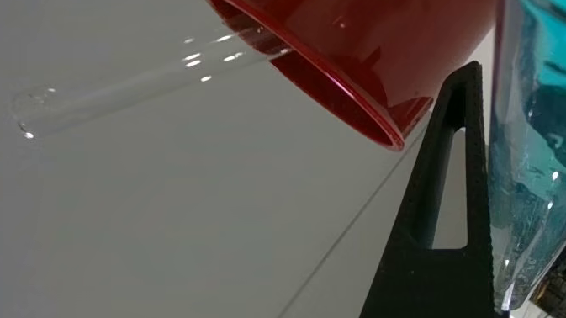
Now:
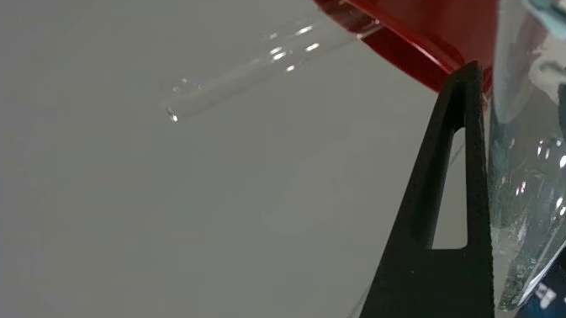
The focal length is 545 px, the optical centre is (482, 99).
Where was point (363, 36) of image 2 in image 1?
[273, 58]
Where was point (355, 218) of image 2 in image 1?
[258, 257]
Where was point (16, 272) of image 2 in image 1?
out of view
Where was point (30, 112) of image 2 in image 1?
out of view
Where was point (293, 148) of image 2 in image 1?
[192, 176]
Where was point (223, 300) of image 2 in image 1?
out of view
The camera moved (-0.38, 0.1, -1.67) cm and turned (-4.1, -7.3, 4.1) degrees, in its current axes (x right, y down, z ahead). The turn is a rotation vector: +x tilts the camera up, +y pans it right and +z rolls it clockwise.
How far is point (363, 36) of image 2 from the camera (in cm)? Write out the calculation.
Match in image 1: (273, 58)
Lens distortion: small
Corrected for the turn = (273, 58) rotated by (4.1, 7.3, -4.1) degrees = (345, 33)
Shift in x = 345 - 363 = -18 px
Pixels from centre = 345 - 482 = -137 px
Depth = (focal length * move right - pixels from centre * move ahead) / shift = (545 * (-0.38) - (-137) * (-1.67)) / (-18) = (-207.1 - 228.79) / (-18) = -435.89 / (-18) = 24.2 cm
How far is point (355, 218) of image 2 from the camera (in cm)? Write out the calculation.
Match in image 1: (258, 257)
Lens distortion: small
Corrected for the turn = (258, 257) rotated by (4.1, 7.3, -4.1) degrees = (348, 222)
Shift in x = 348 - 355 = -7 px, too small to triangulate
Depth by eye ~ 52.2 cm
